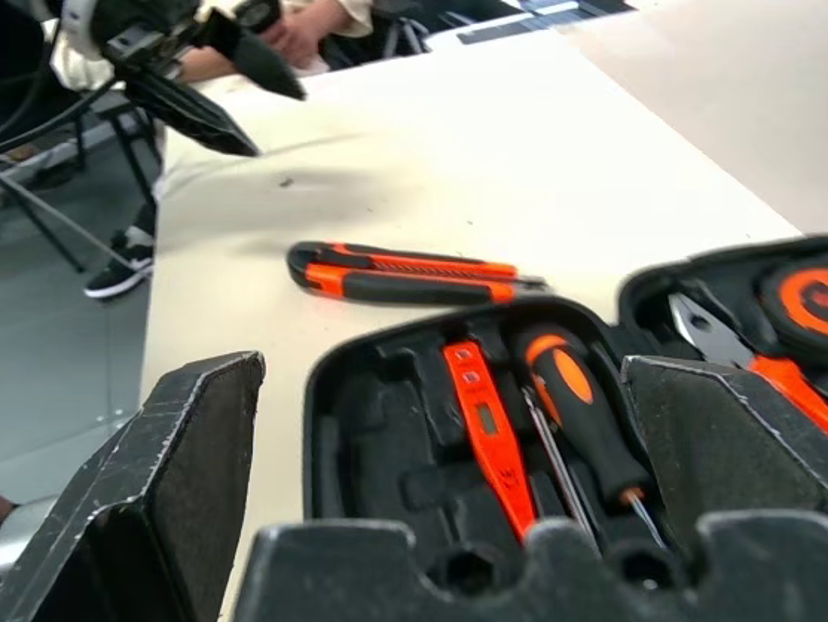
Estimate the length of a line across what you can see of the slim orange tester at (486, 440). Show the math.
Real span: about 1.8 cm
Opposite edges: (471, 447), (513, 431)
Span in pixels = sqrt((513 - 471)^2 + (447 - 431)^2) = 45 px
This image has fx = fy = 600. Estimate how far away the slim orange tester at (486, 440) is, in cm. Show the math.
Depth = focal length * real span / span in pixels = 600 * 1.8 / 45 = 24.0 cm
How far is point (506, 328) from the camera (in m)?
0.285
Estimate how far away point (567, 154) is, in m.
0.423
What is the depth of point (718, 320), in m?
0.271
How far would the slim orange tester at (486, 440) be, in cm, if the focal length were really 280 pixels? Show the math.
Depth = focal length * real span / span in pixels = 280 * 1.8 / 45 = 11.2 cm
